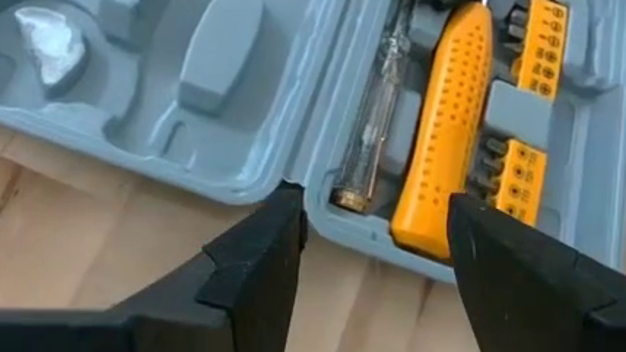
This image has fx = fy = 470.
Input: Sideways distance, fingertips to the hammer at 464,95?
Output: 43 mm right
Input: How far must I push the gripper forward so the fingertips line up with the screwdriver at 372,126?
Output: around 73 mm
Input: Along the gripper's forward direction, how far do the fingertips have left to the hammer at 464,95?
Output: around 84 mm
